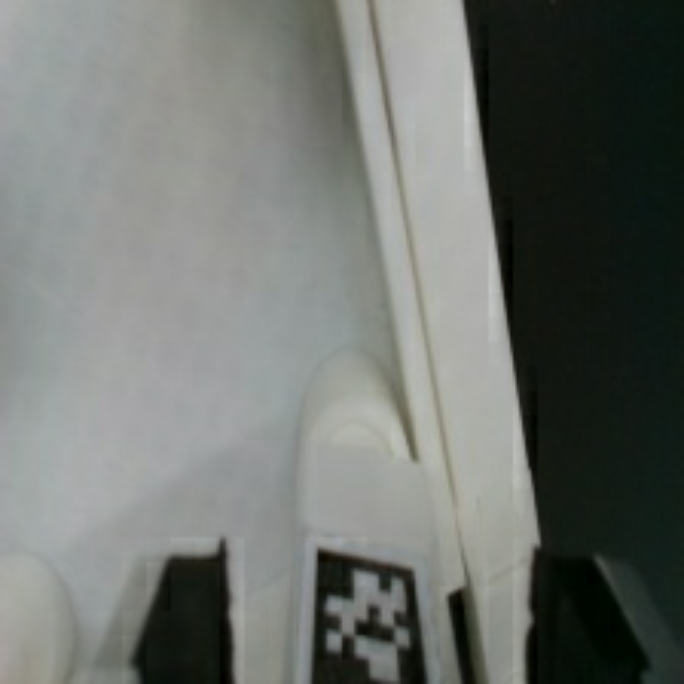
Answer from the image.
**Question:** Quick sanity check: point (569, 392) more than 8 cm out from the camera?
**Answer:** Yes.

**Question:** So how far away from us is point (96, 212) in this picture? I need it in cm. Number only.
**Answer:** 15

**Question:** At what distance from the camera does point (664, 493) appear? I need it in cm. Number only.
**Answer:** 17

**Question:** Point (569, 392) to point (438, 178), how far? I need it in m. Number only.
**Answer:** 0.07

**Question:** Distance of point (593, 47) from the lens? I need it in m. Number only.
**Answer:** 0.15

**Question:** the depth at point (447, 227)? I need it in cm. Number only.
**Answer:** 13

